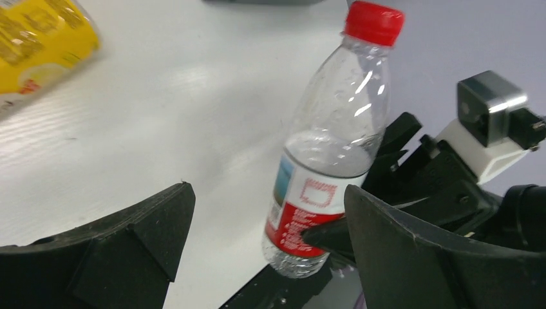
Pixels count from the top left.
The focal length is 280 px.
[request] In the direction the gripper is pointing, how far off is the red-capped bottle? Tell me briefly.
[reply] The red-capped bottle: 46 mm.
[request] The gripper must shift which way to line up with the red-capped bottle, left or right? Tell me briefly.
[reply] Right for the red-capped bottle.
